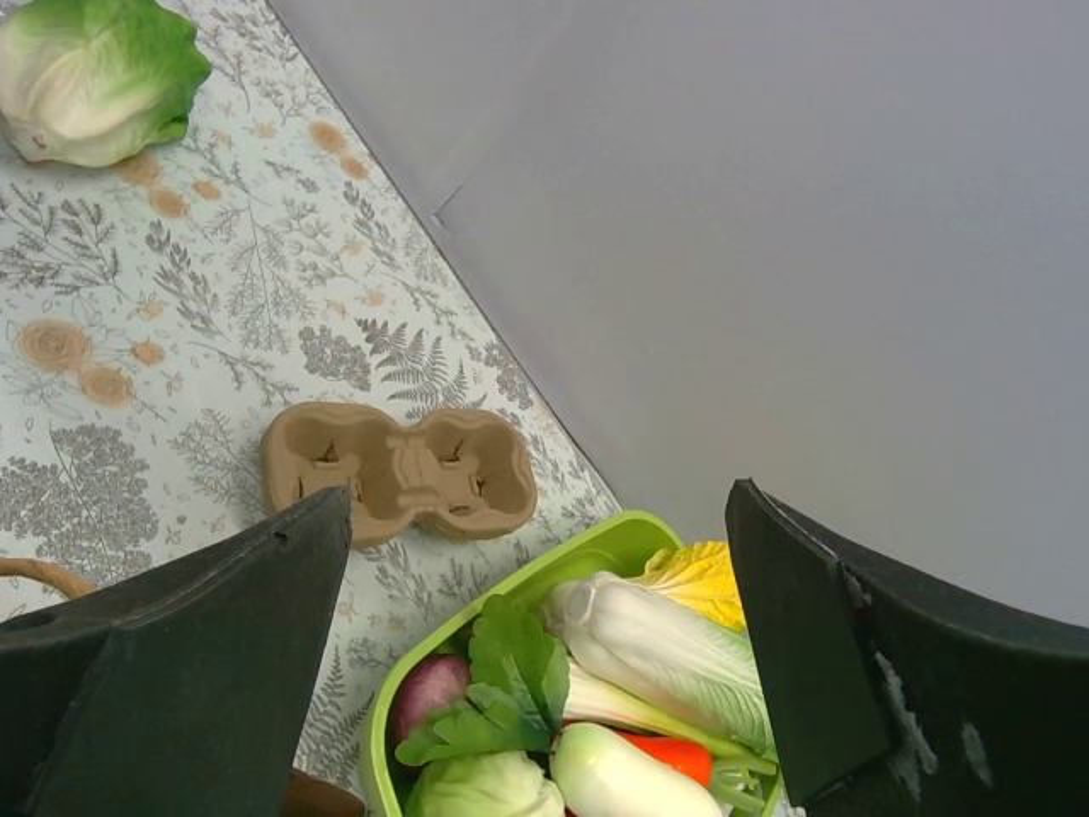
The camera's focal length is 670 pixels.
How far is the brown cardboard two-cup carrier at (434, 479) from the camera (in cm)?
53.0
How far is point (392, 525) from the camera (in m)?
0.471
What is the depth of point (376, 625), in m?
0.500
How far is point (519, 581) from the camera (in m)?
0.497
